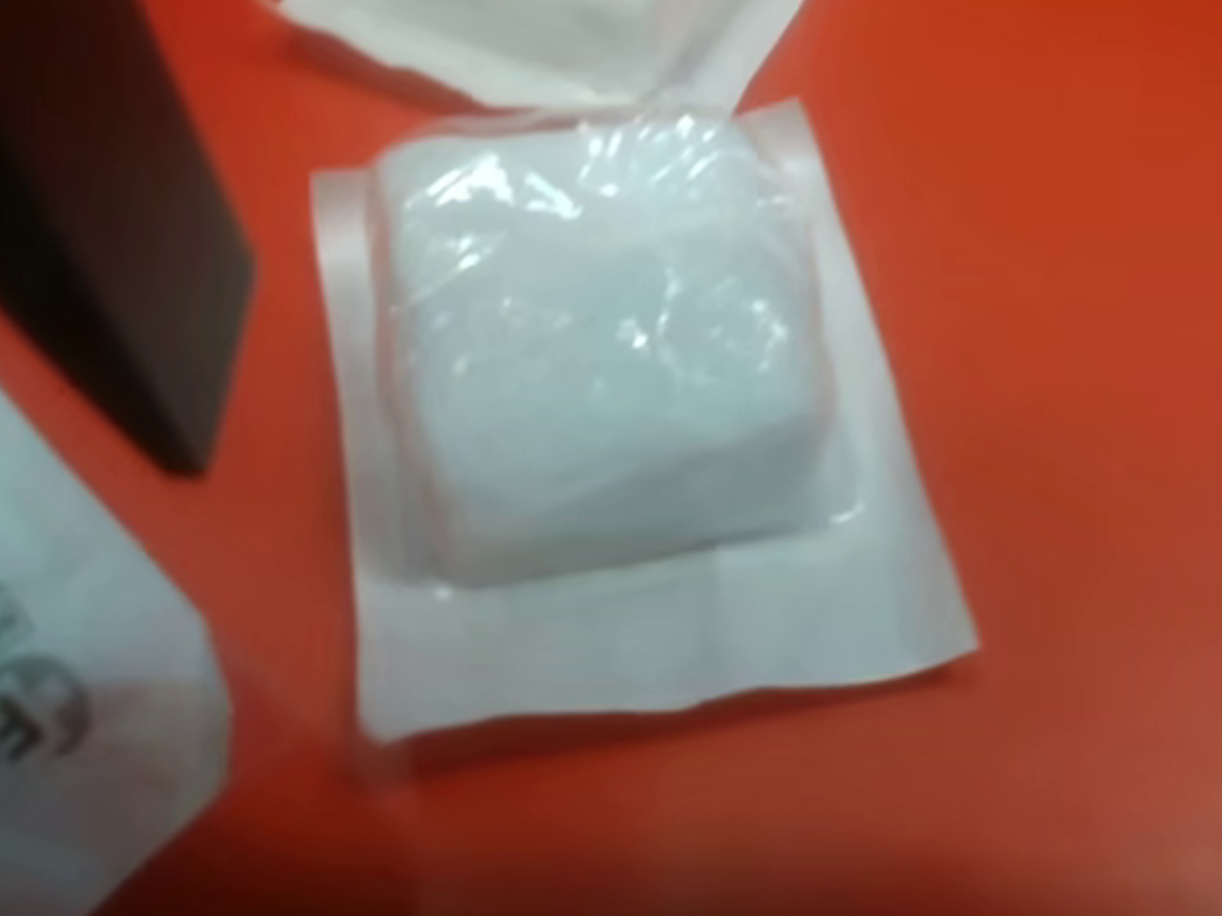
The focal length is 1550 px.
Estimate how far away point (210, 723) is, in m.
0.150
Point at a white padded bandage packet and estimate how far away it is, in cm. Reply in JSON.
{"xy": [636, 491], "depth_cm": 17.7}
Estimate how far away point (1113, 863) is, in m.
0.174
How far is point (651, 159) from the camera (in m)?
0.189
